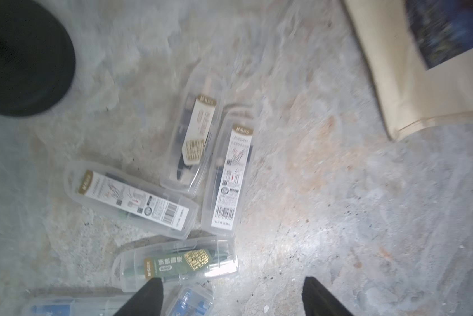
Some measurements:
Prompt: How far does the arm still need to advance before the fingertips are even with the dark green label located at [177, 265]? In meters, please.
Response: 0.085 meters.

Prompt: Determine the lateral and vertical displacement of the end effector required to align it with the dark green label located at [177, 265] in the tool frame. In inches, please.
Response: 2.6 inches to the left, 3.6 inches down.

